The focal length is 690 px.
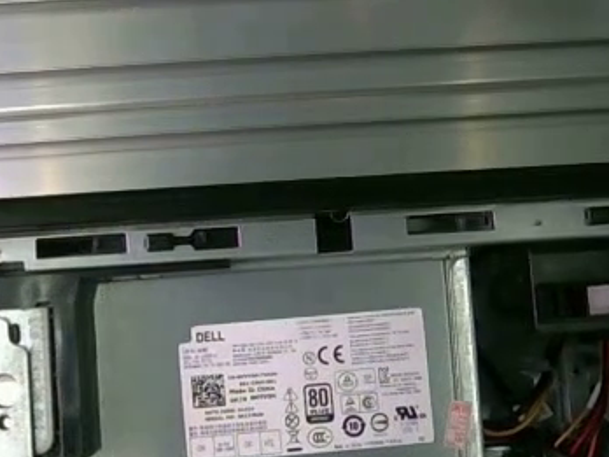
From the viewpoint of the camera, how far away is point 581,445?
0.325 metres

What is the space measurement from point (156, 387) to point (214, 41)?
241 millimetres

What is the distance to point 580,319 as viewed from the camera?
22.9 cm

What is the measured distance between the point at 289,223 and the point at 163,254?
0.039m

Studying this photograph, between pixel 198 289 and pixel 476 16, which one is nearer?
pixel 198 289

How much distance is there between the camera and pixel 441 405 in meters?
0.217

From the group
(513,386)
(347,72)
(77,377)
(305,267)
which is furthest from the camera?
(347,72)

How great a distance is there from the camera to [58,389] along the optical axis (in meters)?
0.192

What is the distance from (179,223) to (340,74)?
0.717 feet

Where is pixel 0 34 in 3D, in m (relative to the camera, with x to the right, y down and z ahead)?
(-0.168, -0.107, 0.380)

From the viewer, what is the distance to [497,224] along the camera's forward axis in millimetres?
220

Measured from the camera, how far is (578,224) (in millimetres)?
223

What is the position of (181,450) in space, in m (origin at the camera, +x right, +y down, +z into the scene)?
(-0.038, 0.068, 0.204)

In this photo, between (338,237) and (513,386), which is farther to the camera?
(513,386)

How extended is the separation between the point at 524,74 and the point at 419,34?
0.207 ft

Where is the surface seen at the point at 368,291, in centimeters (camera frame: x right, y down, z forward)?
(2.0, 2.0, 22.0)

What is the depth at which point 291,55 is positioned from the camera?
1.307ft

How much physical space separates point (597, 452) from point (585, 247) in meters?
0.144

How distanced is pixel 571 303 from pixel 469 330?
36mm

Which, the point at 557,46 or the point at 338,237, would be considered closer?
the point at 338,237

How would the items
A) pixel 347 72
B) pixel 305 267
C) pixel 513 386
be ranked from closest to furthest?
pixel 305 267 < pixel 513 386 < pixel 347 72

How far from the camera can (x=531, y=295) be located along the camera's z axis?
23.0 centimetres

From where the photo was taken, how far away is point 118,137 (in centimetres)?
37.8
